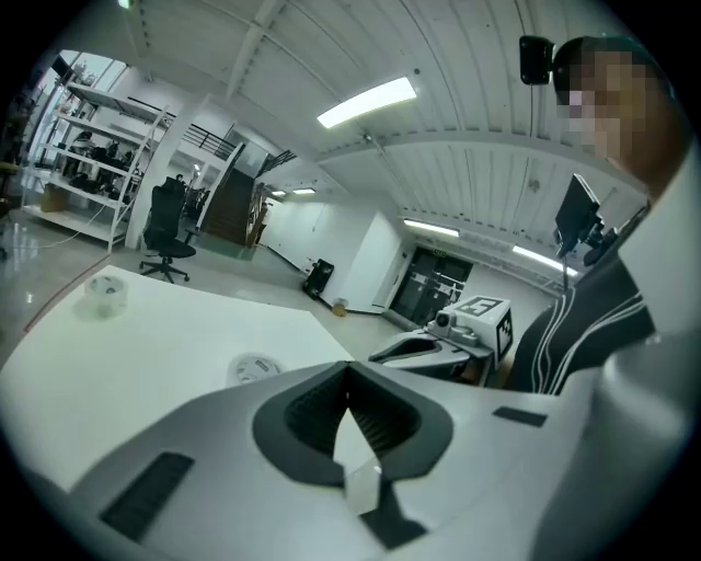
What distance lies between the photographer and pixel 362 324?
314.6 centimetres

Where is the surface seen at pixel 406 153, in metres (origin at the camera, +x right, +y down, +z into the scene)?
(0.724, -1.613, 1.726)

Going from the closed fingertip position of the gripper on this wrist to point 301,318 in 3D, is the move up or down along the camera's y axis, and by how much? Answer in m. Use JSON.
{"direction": "down", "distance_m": 0.090}

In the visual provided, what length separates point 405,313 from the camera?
4.20m

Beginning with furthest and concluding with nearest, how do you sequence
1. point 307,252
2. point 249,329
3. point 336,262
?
point 307,252
point 336,262
point 249,329

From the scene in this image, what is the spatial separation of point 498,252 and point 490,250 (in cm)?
18.2

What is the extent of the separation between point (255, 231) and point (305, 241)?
4.158ft

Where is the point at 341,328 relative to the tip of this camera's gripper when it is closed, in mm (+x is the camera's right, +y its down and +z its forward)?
(-145, 710, 2508)

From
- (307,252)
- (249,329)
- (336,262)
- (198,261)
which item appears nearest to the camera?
(249,329)

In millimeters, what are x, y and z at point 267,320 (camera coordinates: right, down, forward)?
(-262, 126, 491)

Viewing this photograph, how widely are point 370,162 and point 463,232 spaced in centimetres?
223.4

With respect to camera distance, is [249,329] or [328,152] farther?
[328,152]

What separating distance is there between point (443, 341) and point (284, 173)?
4890mm

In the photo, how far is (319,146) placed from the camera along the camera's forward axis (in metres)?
2.27

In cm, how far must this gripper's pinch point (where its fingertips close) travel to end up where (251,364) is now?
22.2

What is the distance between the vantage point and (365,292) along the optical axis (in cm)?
355.9

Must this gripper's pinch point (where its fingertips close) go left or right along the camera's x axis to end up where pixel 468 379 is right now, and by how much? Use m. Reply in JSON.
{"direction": "right", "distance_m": 0.112}

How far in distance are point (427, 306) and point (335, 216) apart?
3.12 metres

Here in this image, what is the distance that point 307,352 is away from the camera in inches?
17.24

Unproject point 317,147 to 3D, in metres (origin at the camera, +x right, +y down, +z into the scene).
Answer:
(-0.549, -2.265, 2.318)

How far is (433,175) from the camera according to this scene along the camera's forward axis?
1.89 m

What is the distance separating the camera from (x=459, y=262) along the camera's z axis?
363.7 centimetres

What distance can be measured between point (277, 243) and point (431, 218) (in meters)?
4.20

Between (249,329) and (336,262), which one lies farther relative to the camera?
(336,262)

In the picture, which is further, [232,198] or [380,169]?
[232,198]

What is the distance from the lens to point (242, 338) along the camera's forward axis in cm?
35.9

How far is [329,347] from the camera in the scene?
50.9 centimetres
